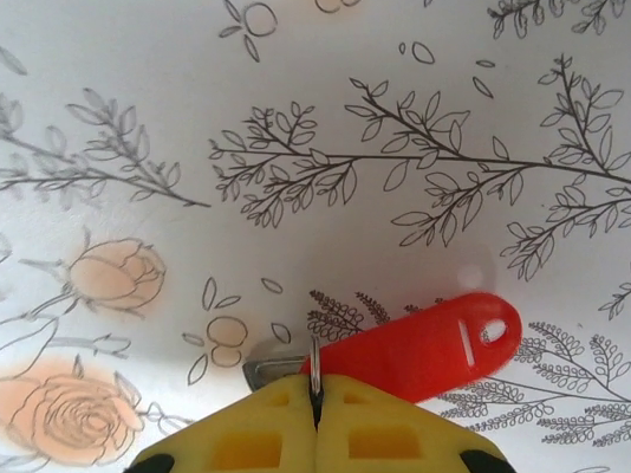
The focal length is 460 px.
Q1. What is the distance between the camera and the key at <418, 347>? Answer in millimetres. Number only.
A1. 105

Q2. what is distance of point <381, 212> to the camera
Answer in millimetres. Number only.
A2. 97

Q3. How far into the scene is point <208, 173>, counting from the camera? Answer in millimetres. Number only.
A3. 89

